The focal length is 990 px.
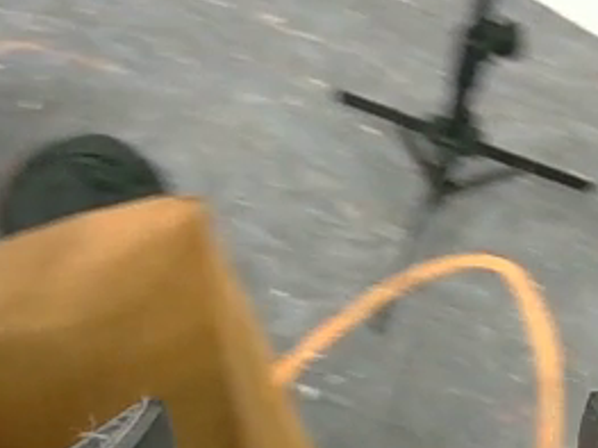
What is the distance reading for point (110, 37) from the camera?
0.737 meters

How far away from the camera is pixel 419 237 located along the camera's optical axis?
25.38 inches

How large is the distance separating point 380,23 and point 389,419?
31.9cm

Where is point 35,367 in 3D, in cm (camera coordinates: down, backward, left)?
(5.0, -34.4, 9.0)

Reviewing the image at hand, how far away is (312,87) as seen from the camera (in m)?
0.715

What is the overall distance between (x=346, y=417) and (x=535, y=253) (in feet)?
0.564

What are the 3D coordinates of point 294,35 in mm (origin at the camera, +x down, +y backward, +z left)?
(-137, -742, 1)

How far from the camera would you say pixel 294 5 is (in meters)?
0.760

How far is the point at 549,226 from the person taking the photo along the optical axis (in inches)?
25.64

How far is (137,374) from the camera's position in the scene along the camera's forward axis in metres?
0.376

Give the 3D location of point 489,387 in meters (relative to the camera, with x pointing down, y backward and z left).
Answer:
(0.100, -0.585, -0.117)

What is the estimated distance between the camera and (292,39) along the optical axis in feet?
2.428

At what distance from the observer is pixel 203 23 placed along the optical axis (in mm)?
748

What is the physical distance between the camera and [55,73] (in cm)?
71.6

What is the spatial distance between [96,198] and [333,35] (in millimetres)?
292

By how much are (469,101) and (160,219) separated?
29.0 centimetres
